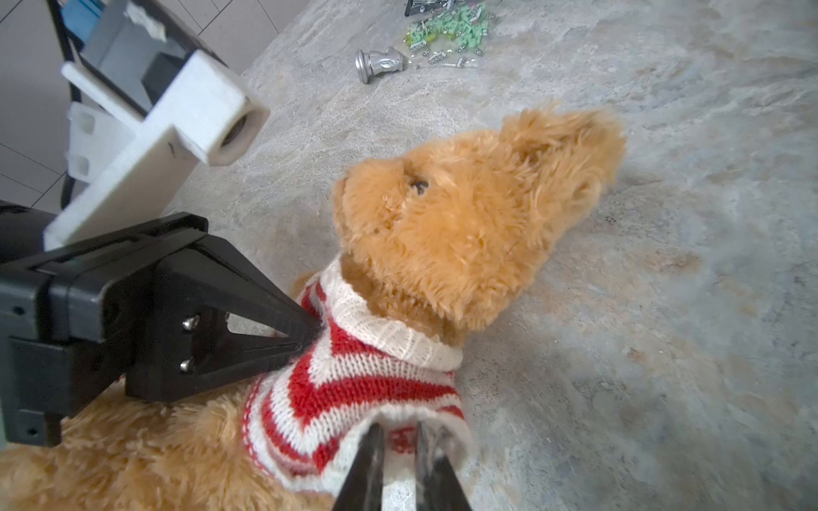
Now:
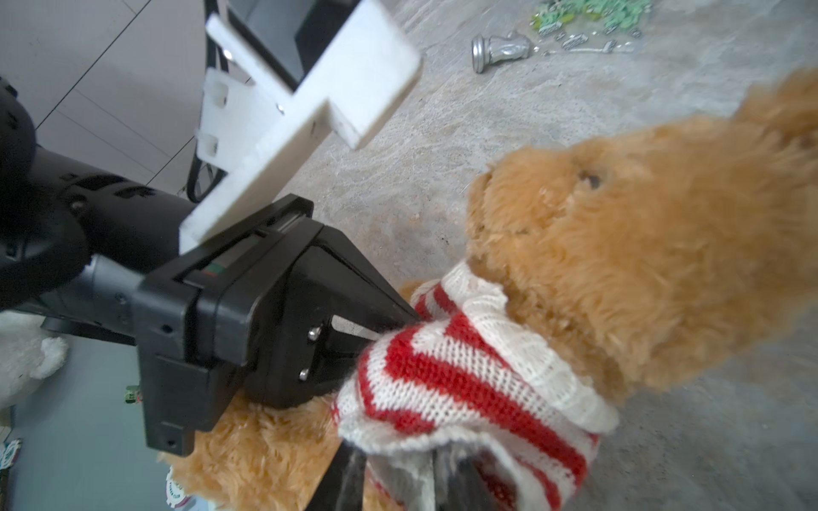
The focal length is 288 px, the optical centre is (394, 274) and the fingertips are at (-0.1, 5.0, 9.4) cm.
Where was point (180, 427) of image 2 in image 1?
[40, 412]
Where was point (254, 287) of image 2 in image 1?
[110, 274]
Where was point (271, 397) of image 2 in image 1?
[152, 391]
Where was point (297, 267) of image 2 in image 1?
[164, 263]
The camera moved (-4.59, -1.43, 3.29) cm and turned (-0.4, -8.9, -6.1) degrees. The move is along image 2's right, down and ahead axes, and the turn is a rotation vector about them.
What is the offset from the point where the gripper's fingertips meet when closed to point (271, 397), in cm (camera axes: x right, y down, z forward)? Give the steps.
In image 1: (152, 391)
Lens distortion: small
Without the rotation = (152, 391) rotated by (0.4, 8.9, 6.1) degrees = (211, 355)
Disparity in x = 211 - 271 = -60 px
Pixels from centre = 211 - 394 = -183 px
Depth = (focal length · move right - pixels from centre · move ahead) / disparity = (288 · (-4.59) - (-183) · 3.29) / (-60) = (-1321.92 - (-602.07)) / (-60) = -719.85 / (-60) = 12.0 cm
Right of the camera ≈ -5.1 cm
Down from the camera ≈ 4.8 cm
From the fingertips = (right, down, depth) - fingertips = (-5.1, 4.8, 12.0) - (-0.1, 5.0, 9.4) = (-5.0, -0.2, 2.6) cm
Would closing now pinch that exact spot? no
